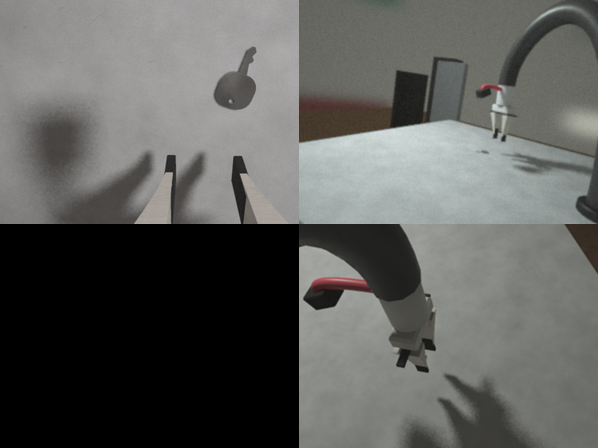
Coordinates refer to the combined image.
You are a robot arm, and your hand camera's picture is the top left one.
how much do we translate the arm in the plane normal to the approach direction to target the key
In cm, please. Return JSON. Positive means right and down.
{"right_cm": 2.5, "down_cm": -3.9}
